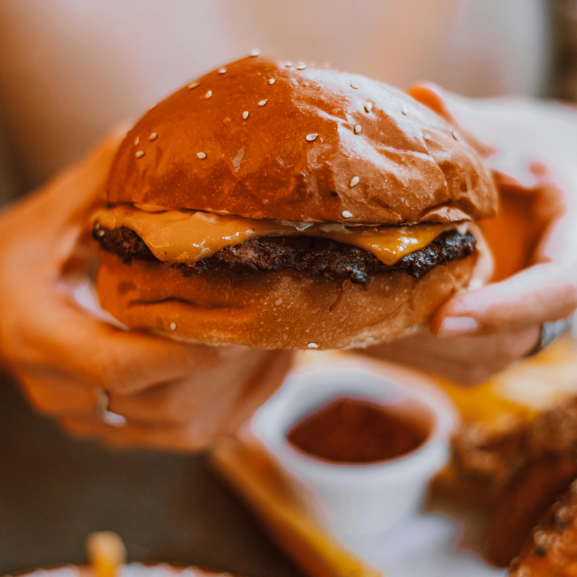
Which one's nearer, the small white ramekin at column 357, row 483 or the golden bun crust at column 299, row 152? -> the golden bun crust
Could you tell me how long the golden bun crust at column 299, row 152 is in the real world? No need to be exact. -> roughly 4in
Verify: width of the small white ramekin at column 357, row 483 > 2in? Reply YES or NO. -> YES
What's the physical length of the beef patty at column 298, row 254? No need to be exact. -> roughly 4in
